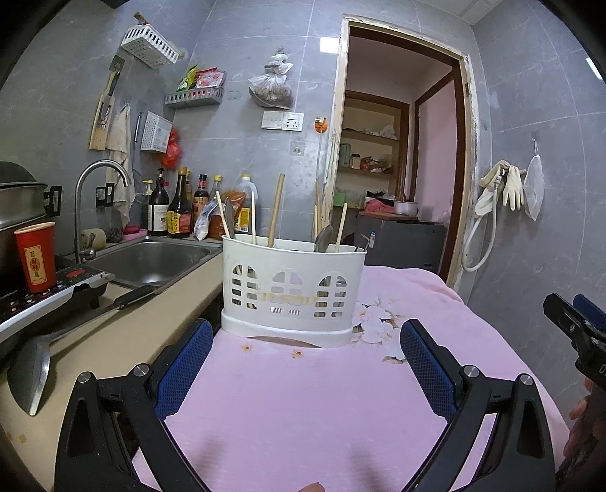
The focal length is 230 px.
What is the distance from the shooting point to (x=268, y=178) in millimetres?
921

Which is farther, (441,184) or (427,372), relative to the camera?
(441,184)

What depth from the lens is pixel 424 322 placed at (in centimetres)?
37.6

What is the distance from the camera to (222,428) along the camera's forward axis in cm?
14.8

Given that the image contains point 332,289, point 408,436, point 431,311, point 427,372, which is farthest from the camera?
point 431,311

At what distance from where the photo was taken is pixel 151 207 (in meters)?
0.729

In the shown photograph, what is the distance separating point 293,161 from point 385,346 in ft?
2.676

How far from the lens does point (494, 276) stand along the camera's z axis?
830mm

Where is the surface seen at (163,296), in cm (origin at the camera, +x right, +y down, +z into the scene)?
(-24.4, 7.1, 34.6)

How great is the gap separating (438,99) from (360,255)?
1.944 meters

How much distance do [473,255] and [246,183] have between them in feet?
3.717

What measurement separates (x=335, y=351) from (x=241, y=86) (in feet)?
3.553

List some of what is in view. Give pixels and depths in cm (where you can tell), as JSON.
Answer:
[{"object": "steel ladle", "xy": [30, 369]}, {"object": "white perforated plastic utensil caddy", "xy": [292, 291], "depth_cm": 27.5}, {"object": "beige counter", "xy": [114, 341], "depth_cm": 20.4}, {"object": "metal spatula", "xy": [136, 297], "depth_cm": 28.6}]

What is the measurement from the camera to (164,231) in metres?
0.775

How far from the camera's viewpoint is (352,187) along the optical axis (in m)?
2.215

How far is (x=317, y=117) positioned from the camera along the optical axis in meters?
0.858

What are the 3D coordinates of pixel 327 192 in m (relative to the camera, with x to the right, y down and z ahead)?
(0.098, -0.265, 0.944)

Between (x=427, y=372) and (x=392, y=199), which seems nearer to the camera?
(x=427, y=372)
